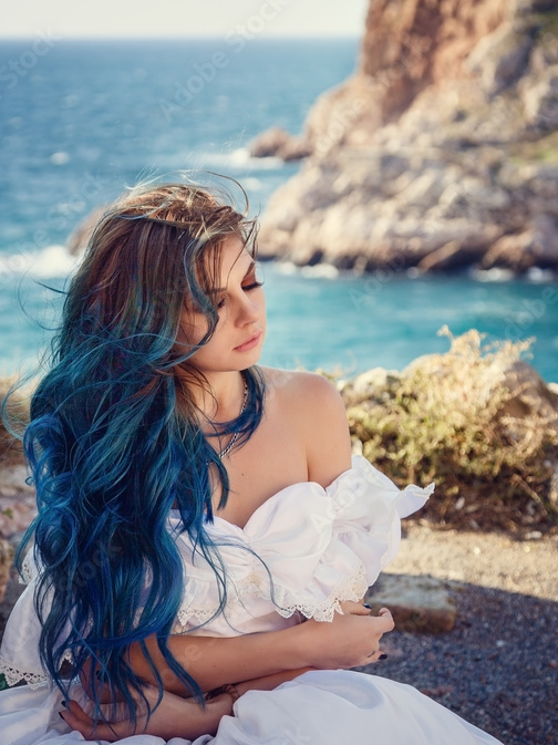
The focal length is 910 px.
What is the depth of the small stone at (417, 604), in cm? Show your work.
Endpoints: (368, 602), (456, 609)
Physical size ~ 36.1 cm
Size in pixels = sqrt((456 - 368)**2 + (609 - 602)**2) = 88 px
Distance = focal length * physical size / size in pixels = 910 * 36.1 / 88 = 373.3 cm
